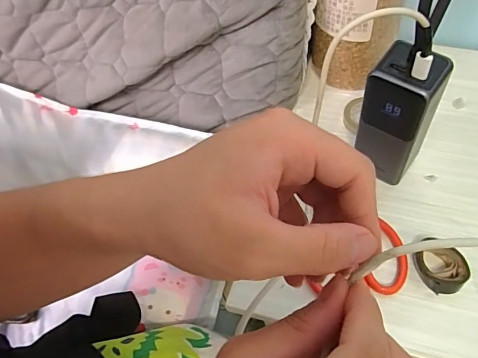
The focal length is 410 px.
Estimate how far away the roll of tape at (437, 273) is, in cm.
36.4
